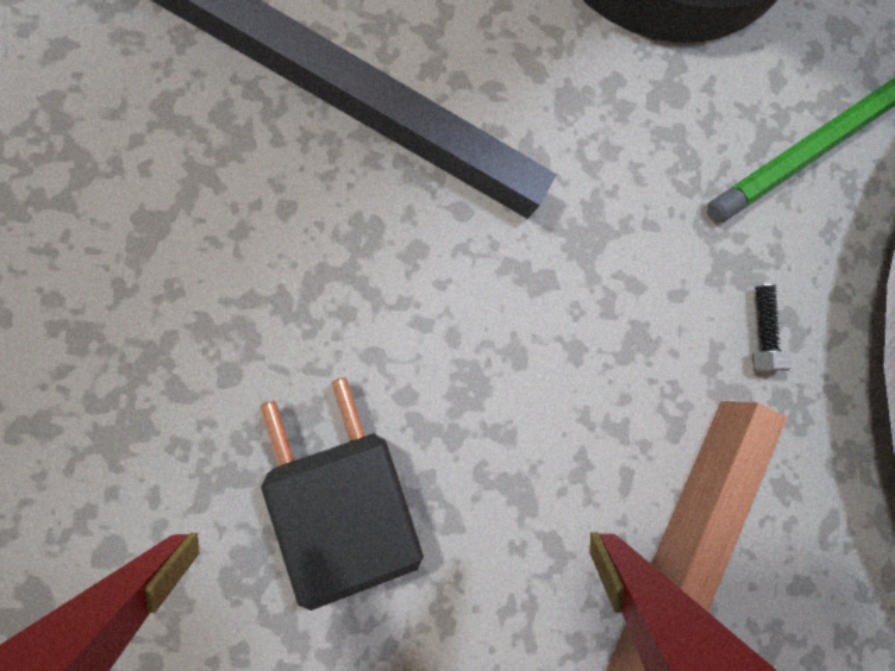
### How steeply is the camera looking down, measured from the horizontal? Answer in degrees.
81

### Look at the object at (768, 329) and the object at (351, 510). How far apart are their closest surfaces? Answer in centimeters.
11

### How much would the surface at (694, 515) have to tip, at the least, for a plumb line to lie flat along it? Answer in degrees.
0

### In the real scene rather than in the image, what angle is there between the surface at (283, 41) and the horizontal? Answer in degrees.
0

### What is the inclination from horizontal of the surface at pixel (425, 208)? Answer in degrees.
0

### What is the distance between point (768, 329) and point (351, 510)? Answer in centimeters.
13

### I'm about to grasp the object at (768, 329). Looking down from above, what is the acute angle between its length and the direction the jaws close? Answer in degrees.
88

